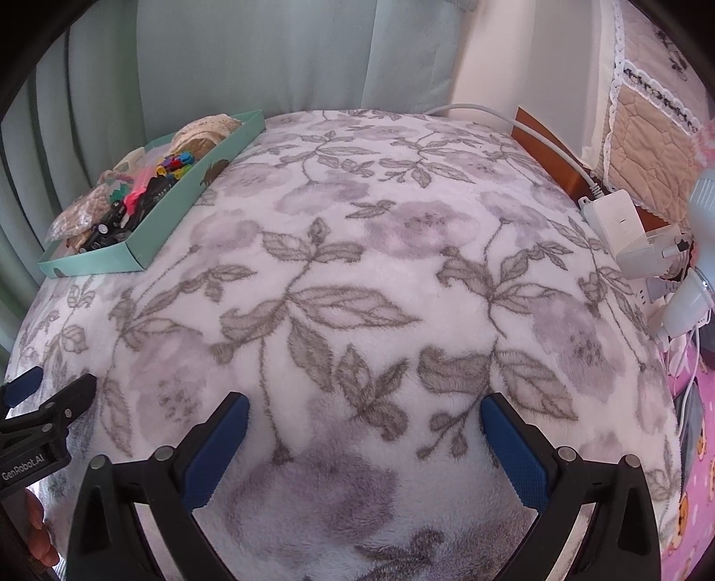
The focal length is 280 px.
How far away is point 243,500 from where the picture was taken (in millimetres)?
83

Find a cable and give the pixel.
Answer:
(626, 228)

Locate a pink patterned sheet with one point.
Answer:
(697, 492)

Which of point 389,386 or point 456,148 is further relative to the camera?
point 456,148

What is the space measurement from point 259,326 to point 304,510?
0.285 ft

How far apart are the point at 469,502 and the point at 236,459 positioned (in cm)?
9.5

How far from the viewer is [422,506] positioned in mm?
83

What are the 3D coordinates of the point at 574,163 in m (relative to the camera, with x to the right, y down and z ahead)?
(0.225, -0.162, 0.194)

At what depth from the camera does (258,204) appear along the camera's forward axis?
0.192 metres

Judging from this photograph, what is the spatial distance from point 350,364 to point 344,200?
12.7cm

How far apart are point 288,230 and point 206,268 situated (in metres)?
0.060

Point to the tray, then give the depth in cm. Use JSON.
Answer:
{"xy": [134, 257], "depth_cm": 14.3}

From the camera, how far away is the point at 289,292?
14.1 cm

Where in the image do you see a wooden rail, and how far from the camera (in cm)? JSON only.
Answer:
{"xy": [550, 157], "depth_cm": 24.1}

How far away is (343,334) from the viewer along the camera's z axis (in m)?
0.126

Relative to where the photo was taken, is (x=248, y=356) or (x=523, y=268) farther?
(x=523, y=268)

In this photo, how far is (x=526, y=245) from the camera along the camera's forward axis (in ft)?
0.536

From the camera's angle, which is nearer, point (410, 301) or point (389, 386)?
point (389, 386)

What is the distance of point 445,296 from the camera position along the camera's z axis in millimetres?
138

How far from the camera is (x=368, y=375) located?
115 mm

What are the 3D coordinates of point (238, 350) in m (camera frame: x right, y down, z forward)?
(-0.059, 0.017, 0.121)
